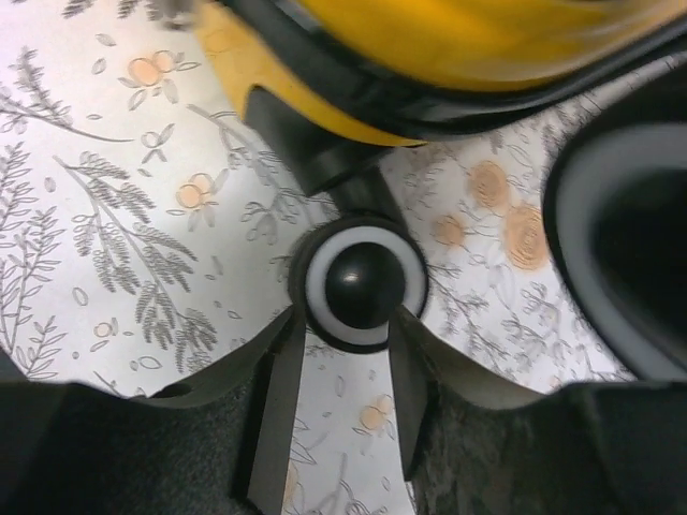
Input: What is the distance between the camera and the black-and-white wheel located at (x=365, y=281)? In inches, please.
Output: 7 inches.
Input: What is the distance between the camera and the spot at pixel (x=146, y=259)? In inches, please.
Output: 7 inches.
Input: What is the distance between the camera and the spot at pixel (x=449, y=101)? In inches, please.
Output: 3 inches.
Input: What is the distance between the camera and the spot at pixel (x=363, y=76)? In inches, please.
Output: 3 inches.
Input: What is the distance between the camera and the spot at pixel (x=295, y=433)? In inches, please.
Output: 8 inches.
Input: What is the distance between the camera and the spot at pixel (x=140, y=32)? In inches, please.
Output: 7 inches.
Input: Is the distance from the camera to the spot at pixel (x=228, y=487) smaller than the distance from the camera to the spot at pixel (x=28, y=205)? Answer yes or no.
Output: Yes.
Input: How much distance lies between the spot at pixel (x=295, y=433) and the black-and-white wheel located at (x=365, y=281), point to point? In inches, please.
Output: 3 inches.
